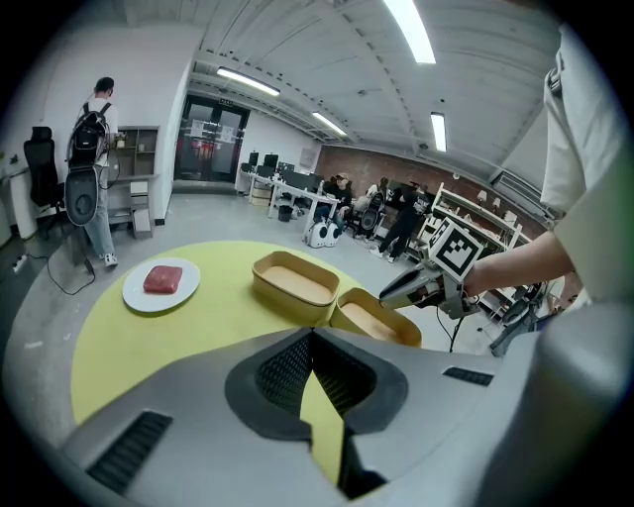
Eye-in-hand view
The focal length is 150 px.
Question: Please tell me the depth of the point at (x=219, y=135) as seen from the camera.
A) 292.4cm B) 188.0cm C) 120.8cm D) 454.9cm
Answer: A

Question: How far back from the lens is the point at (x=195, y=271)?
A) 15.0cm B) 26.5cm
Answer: B

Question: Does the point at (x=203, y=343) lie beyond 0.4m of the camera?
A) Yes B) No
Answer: B

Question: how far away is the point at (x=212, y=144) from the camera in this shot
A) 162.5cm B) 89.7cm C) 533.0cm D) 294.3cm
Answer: D

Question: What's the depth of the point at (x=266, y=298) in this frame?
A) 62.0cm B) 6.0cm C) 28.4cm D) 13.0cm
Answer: C

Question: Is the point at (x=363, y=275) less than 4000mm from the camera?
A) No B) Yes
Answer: B

